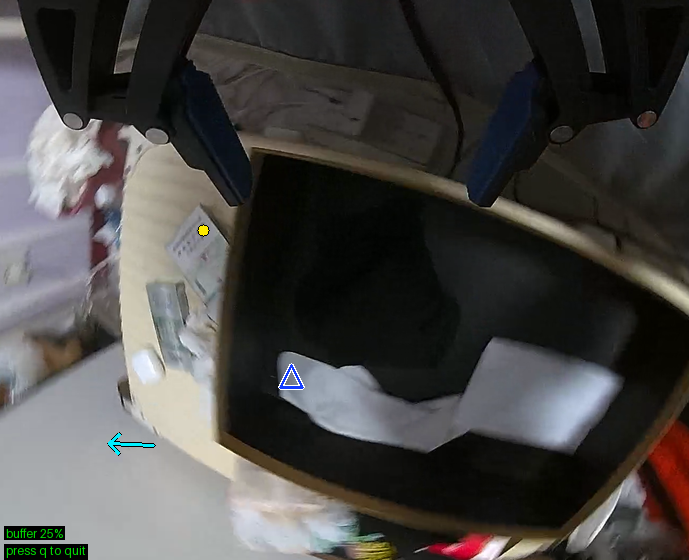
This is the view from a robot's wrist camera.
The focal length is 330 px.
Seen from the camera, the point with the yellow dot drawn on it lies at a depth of 263 mm.
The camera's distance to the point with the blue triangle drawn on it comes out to 279 mm.
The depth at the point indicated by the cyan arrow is 392 mm.
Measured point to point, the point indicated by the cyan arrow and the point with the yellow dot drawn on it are 436 mm apart.
